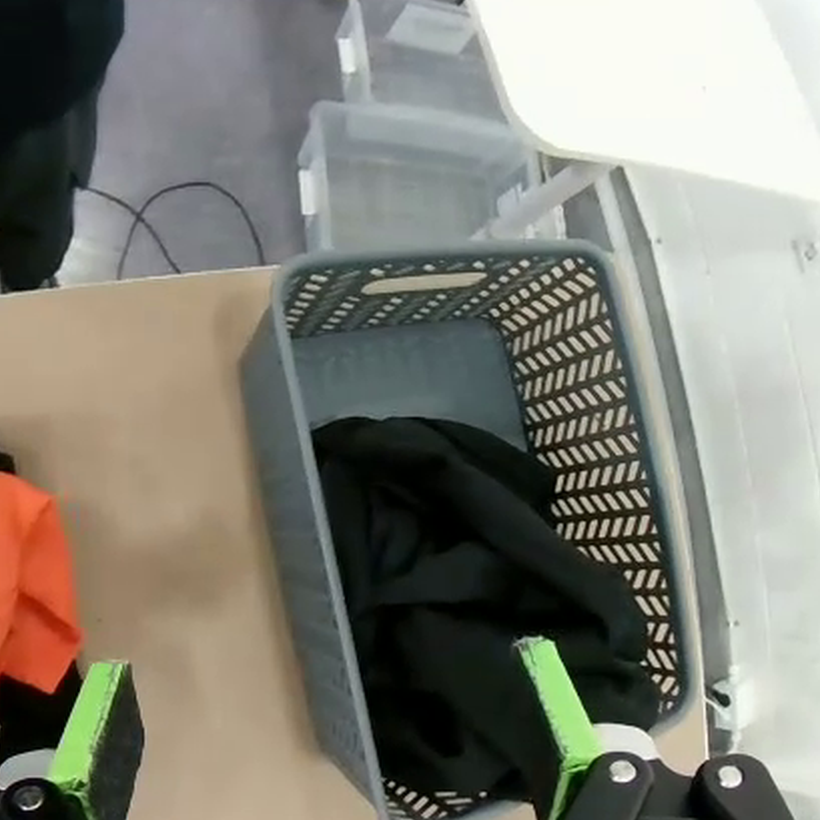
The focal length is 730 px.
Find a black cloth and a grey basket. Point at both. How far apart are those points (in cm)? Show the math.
Black cloth: at (456, 568), depth ≈ 32.5 cm
Grey basket: at (502, 339), depth ≈ 52.6 cm
Offset in the image plane ≈ 15.3 cm
Depth offset = 52.6 − 32.5 = 20.1 cm
Distance = √(offset in the image plane² + depth offset²) = √(15.3² + 20.1²) = 25.3 cm
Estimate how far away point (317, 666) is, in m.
0.396
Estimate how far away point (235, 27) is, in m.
1.507
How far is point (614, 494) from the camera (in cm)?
44.3
